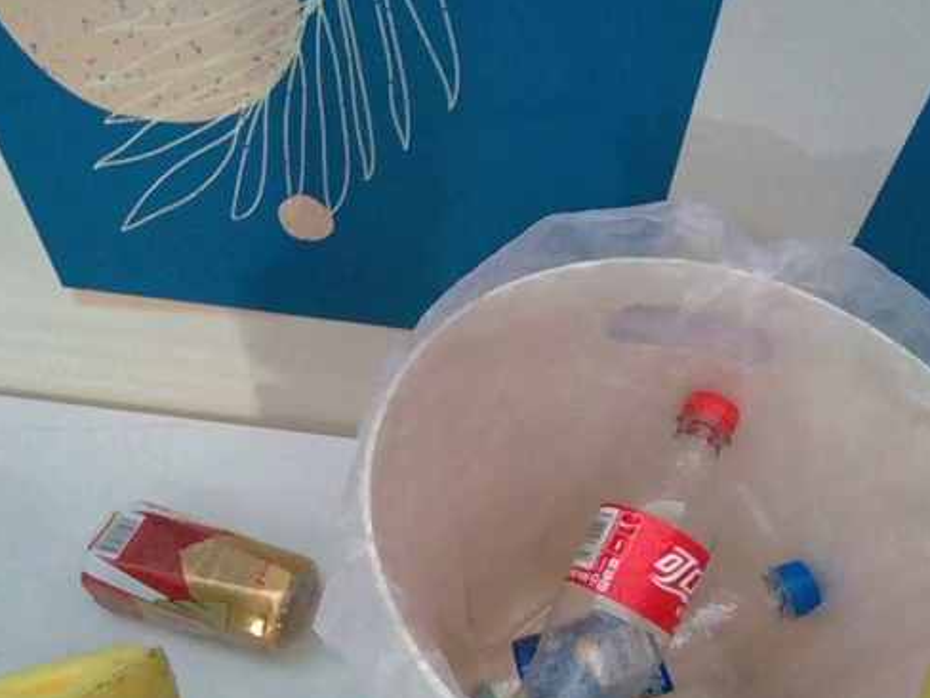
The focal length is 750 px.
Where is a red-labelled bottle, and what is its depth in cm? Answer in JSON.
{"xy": [635, 573], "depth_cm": 35.6}
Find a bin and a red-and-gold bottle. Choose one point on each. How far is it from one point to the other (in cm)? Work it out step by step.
Bin: at (504, 458), depth ~ 41.9 cm
Red-and-gold bottle: at (199, 573), depth ~ 48.1 cm
Offset in the image plane ~ 21.4 cm
Depth offset = 48.1 - 41.9 = 6.2 cm
Total distance = sqrt(offset in the image plane**2 + depth offset**2) = sqrt(21.4**2 + 6.2**2) = 22.3 cm
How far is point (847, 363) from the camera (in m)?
0.36
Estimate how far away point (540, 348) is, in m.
0.37
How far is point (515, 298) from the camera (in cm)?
33.9
